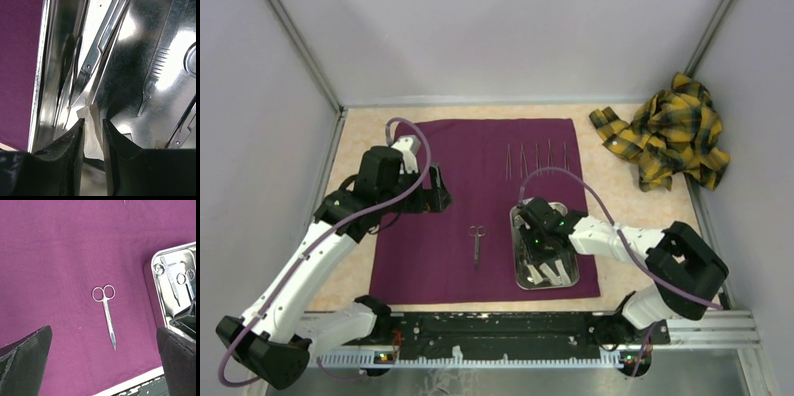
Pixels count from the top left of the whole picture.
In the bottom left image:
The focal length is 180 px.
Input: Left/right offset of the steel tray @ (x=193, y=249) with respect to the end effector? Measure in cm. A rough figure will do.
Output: For the steel tray @ (x=193, y=249): 21 centimetres right.
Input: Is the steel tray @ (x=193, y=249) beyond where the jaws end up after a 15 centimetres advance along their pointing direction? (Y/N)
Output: Y
